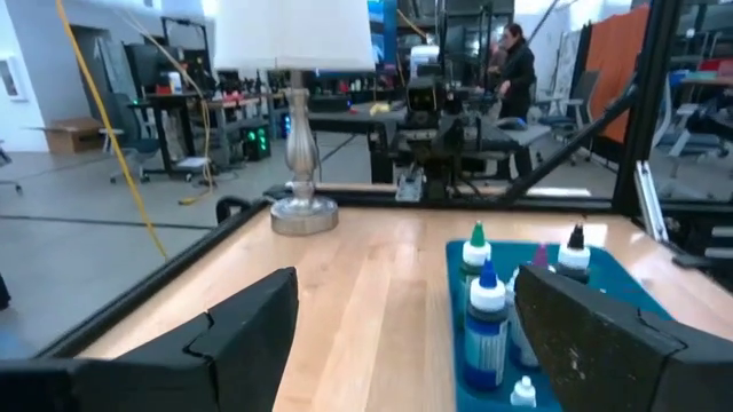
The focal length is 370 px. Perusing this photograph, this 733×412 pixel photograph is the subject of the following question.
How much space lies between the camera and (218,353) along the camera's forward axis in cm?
6.1

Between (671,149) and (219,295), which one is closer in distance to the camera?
(219,295)

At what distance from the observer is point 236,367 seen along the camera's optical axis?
0.068m

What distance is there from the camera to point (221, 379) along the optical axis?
0.207 feet

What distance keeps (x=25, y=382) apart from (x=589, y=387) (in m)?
0.090

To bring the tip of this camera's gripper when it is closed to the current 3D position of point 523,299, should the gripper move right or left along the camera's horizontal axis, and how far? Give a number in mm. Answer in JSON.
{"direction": "right", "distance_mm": 31}

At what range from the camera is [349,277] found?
1.661ft

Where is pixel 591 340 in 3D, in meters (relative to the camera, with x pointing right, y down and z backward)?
(0.044, 0.026, -0.073)

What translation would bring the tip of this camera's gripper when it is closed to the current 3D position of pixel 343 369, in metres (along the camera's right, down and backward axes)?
(-0.035, 0.131, -0.238)

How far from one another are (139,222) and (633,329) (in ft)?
10.861

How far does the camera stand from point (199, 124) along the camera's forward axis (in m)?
3.812

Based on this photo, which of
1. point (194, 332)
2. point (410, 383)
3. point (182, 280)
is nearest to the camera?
point (194, 332)

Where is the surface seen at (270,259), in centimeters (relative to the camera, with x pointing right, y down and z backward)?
(-14.8, 7.4, -55.7)

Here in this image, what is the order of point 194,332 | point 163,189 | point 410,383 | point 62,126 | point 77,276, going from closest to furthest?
1. point 194,332
2. point 410,383
3. point 77,276
4. point 163,189
5. point 62,126

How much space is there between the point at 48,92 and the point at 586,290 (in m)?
6.476

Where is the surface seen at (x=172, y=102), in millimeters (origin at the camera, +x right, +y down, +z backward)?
(-1875, -1021, -3502)

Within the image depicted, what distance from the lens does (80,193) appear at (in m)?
3.503

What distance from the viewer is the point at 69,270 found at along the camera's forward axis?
7.018 ft

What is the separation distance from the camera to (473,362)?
30.7cm

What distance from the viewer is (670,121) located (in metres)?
3.345

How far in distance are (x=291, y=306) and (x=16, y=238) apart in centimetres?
352.7

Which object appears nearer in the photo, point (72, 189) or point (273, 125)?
point (72, 189)

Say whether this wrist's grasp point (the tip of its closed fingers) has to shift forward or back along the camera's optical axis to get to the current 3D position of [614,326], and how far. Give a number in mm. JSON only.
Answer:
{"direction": "back", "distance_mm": 42}

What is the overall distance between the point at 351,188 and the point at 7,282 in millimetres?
2352

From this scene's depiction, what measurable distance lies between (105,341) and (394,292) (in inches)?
12.70

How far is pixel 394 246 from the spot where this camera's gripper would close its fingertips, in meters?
0.486

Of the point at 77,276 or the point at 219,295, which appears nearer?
the point at 219,295
